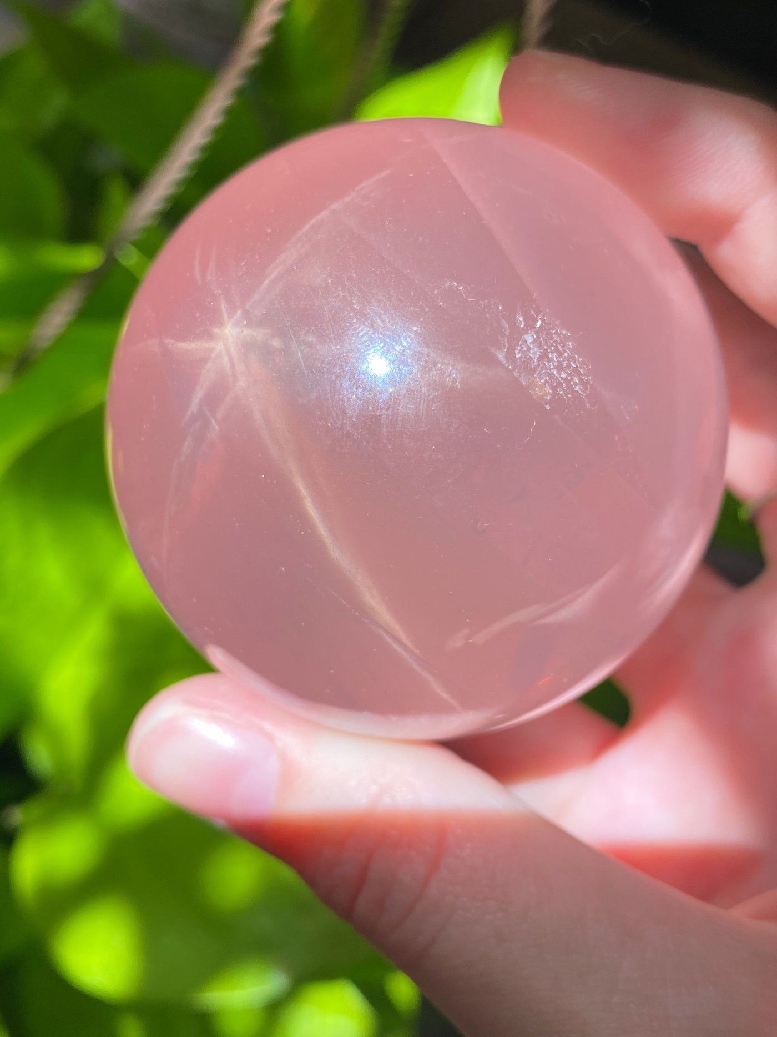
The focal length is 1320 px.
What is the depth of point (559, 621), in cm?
13.7
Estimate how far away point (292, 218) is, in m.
0.137
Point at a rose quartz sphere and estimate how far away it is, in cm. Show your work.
Location: (419, 426)
Opposite edges: (134, 306), (701, 546)
Size in pixels = √((701 - 134)² + (546 - 306)²) = 616 px
True size ≈ 6.3 cm
Distance = focal length · true size / size in pixels = 1320 · 6.3 / 616 = 13.5 cm
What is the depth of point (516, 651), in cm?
13.7
